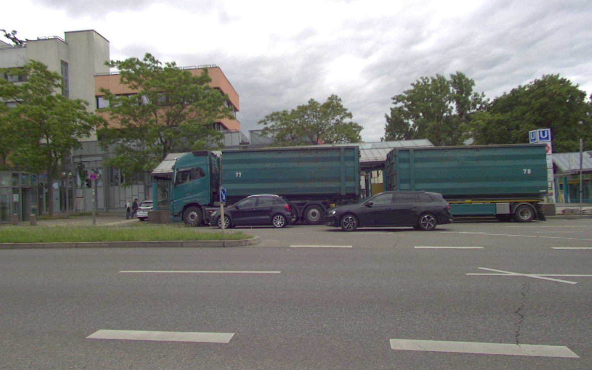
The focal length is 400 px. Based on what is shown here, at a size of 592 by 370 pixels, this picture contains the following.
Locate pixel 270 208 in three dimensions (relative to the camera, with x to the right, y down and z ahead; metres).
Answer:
(-1.14, 0.99, 17.54)

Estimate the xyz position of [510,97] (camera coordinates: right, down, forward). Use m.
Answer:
(31.63, -12.58, 60.14)

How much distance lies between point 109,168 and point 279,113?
631 inches

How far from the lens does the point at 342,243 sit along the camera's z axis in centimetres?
1027

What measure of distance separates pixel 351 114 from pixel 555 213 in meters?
18.5

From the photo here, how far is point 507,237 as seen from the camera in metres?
11.3

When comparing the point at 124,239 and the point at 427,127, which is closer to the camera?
the point at 124,239

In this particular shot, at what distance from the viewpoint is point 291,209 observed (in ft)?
57.1

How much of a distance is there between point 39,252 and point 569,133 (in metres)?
58.4

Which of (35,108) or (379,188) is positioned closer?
(379,188)

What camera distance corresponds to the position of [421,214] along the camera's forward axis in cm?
1420

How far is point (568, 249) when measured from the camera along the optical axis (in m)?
8.79

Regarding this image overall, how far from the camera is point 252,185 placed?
20.4 metres

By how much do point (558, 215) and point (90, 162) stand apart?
40.5 m

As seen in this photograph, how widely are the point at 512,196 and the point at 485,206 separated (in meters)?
1.57

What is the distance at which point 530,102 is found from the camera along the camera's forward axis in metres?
57.0

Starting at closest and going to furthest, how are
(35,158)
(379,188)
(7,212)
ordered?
(379,188)
(7,212)
(35,158)

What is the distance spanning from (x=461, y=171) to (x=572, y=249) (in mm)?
11176

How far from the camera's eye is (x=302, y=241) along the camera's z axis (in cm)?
1076

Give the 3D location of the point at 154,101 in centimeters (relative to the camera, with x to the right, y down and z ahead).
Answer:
(-1201, -686, 3340)

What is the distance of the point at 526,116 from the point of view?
53476mm

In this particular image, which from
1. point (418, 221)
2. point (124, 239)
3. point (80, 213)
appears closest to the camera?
point (124, 239)

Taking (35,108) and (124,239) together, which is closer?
(124,239)
